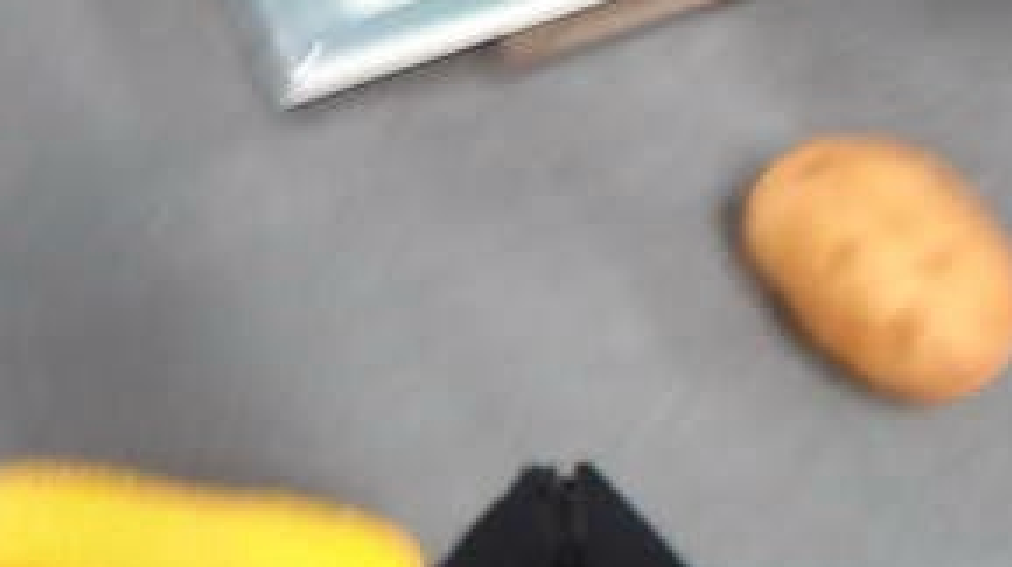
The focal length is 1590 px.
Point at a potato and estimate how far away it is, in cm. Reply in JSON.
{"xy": [870, 239], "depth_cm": 47.2}
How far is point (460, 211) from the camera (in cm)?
51.1
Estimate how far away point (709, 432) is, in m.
0.472
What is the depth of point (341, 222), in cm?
50.7
